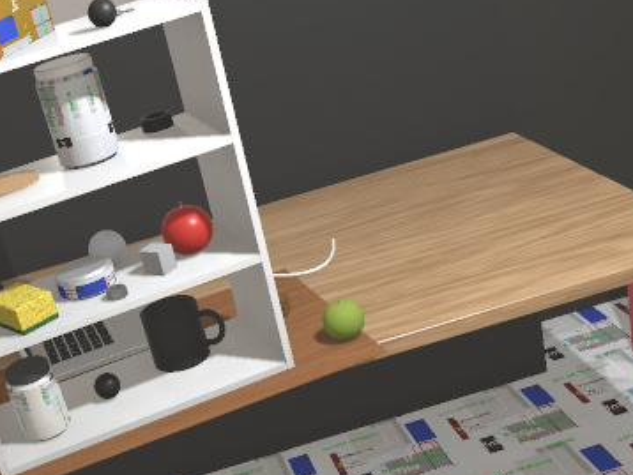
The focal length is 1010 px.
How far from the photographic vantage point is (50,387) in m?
1.377

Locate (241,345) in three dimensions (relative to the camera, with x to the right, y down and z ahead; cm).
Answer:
(-11.6, 16.7, 155.6)

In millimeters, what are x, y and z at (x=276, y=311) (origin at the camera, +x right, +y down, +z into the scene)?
(-57, 106, 1445)

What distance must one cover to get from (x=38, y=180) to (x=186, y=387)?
37.1 centimetres

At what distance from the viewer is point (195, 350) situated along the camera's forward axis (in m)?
1.515

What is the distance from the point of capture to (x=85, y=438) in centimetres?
137.8

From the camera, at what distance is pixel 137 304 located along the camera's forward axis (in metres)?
1.354

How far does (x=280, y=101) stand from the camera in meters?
2.129

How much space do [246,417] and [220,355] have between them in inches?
33.09

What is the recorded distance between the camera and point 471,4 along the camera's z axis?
7.128 ft

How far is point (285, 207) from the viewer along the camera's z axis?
7.038ft

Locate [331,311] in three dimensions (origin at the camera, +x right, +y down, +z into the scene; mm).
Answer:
(22, 111, 1508)

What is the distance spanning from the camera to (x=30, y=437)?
1.389 m

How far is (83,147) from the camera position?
1.342m
